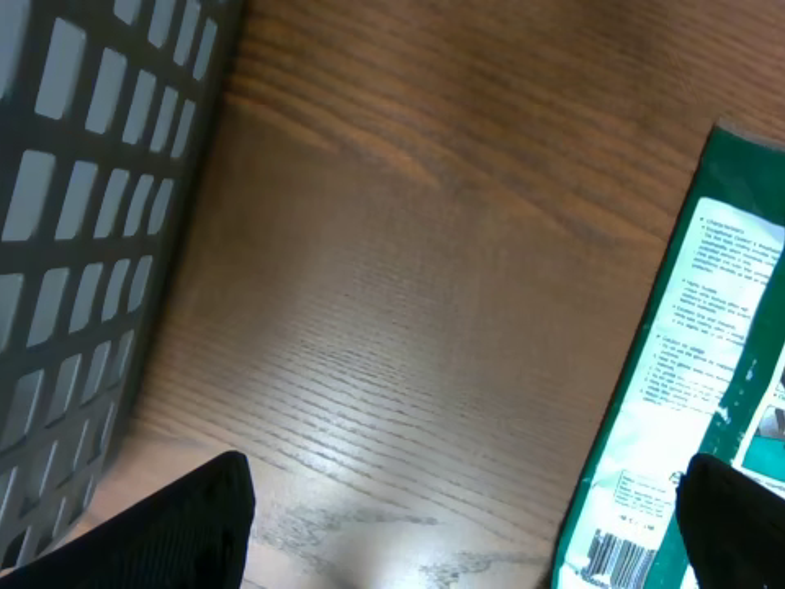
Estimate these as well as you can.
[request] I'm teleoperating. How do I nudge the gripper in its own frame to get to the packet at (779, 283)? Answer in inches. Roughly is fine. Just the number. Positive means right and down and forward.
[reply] 7, 2, 8
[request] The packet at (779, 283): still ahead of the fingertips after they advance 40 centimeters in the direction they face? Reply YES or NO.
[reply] NO
